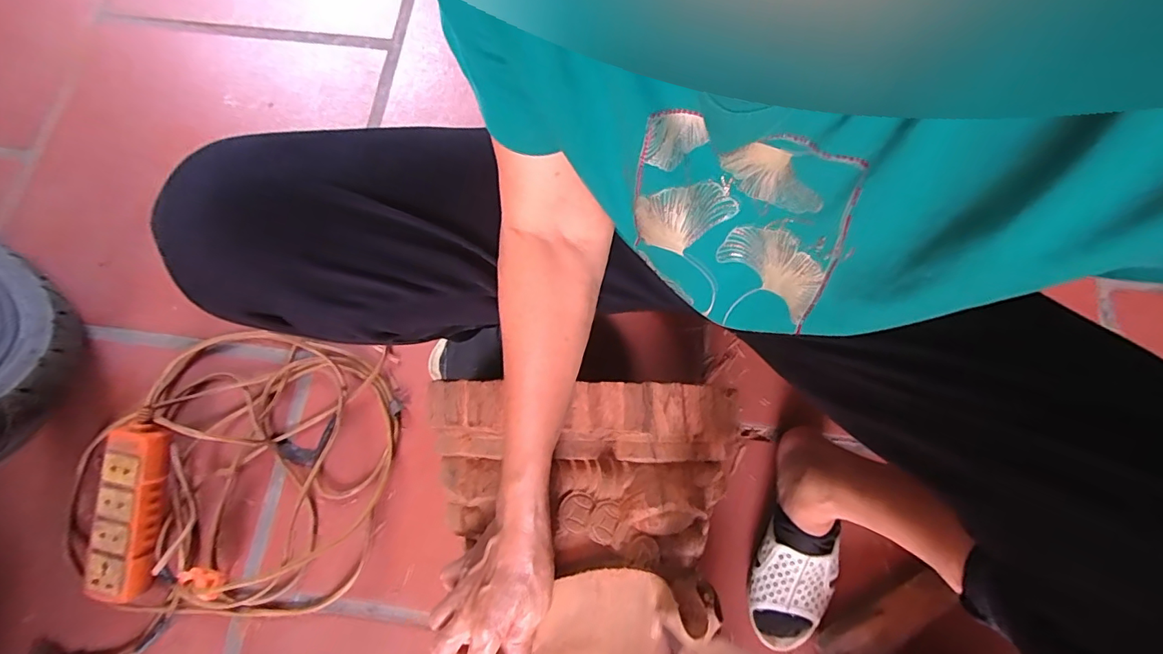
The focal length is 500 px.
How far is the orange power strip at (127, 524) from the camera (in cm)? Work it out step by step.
Opposite edges: (142, 423), (113, 603)
True span ≈ 20.6 cm
Span in the image = √((142 − 113)² + (603 − 423)²) = 182 px
Depth = focal length × true span / span in the image = 500 × 20.6 / 182 = 56.6 cm
